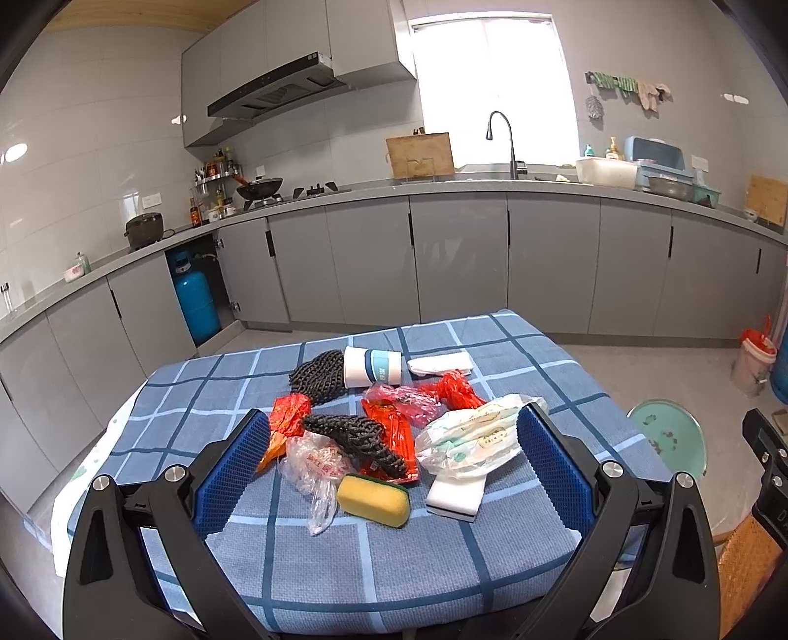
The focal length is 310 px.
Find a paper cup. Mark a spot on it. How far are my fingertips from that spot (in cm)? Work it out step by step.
Where the fingertips would meet: pixel (390, 402), depth ≈ 13.1 cm
Paper cup: pixel (368, 368), depth ≈ 46.6 cm
Ahead = object depth − fingertip depth = 46.6 − 13.1 = 33.5 cm
Right of the fingertips ≈ -3.5 cm
Down from the fingertips ≈ 3.5 cm
Straight-line distance = √(ahead² + right² + down²) = √(33.5² + (-3.5)² + 3.5²) = 33.9 cm
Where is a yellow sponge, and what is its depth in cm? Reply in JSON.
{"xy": [370, 498], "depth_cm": 25.6}
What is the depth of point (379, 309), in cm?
159.8
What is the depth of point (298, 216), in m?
1.492
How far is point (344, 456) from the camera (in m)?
0.316
